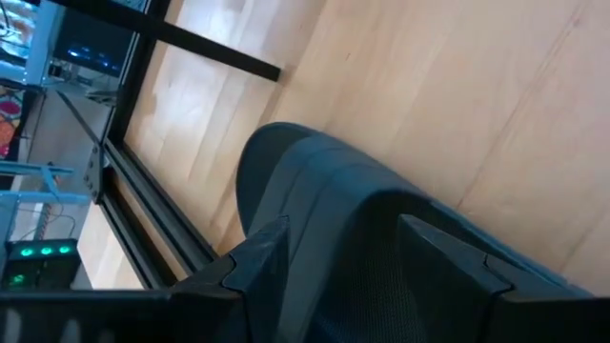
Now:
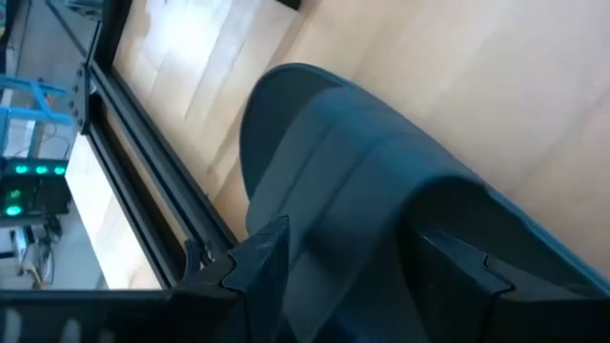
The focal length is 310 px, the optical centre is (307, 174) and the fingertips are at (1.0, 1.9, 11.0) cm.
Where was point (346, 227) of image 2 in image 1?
[318, 238]
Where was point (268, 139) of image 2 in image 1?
[259, 186]
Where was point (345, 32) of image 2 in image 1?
[315, 95]
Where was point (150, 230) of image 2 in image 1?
[158, 283]
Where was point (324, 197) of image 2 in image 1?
[301, 219]
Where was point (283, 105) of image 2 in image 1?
[269, 156]
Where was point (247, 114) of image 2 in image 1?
[240, 167]
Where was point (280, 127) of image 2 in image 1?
[267, 172]
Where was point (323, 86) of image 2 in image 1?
[299, 137]
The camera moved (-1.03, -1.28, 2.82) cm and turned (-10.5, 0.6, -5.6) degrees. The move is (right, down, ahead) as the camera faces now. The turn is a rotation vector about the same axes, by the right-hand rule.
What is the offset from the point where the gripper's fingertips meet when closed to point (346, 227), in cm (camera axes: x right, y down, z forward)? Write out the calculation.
Match in image 1: (318, 238)
Lens distortion: small
Without the rotation = (318, 238) rotated by (10.5, -0.6, 5.6) degrees = (311, 181)
Disparity in y = 181 - 227 = -46 px
Pixels from centre = 181 - 174 = 7 px
Depth = (focal length * move down - pixels from centre * move ahead) / disparity = (310 * (-1.28) - 7 * 2.82) / (-46) = (-396.8 - 19.74) / (-46) = -416.54 / (-46) = 9.1 cm
Right of the camera = (x - centre x) * depth / focal length = (346 - 307) * 9.1 / 310 = 1.1 cm
Down from the camera = (y - centre y) * depth / focal length = (227 - 174) * 9.1 / 310 = 1.6 cm
From the fingertips = (right, down, depth) - fingertips = (1.1, 1.6, 9.1) - (1.0, 1.9, 11.0) = (0.1, -0.3, -1.9) cm
Is that point where the fingertips would close? yes
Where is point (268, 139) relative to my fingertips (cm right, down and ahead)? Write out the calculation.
Match in image 1: (259, 186)
Lens distortion: small
Without the rotation = (259, 186) rotated by (10.5, -0.6, 5.6) degrees = (257, 124)
Disparity in y = 124 - 139 = -15 px
Pixels from centre = 124 - 174 = -50 px
Depth = (focal length * move down - pixels from centre * move ahead) / disparity = (310 * (-1.28) - (-50) * 2.82) / (-15) = (-396.8 - (-141)) / (-15) = -255.8 / (-15) = 17.1 cm
Right of the camera = (x - centre x) * depth / focal length = (268 - 307) * 17.1 / 310 = -2.2 cm
Down from the camera = (y - centre y) * depth / focal length = (139 - 174) * 17.1 / 310 = -1.9 cm
From the fingertips = (right, down, depth) - fingertips = (-2.2, -1.9, 17.1) - (1.0, 1.9, 11.0) = (-3.2, -3.8, 6.1) cm
Is that point where the fingertips would close? no
